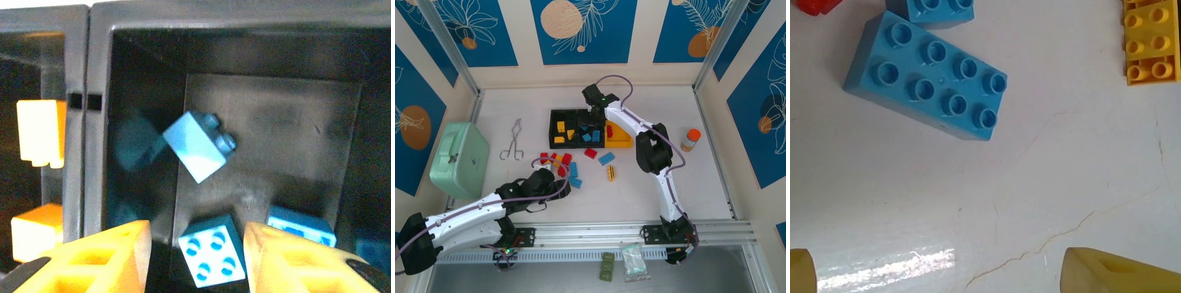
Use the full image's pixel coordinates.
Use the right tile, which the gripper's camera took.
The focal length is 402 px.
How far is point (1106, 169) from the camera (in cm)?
24.3
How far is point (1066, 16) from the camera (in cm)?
22.6
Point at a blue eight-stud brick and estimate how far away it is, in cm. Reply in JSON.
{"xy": [925, 75], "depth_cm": 15.7}
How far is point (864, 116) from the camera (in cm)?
16.5
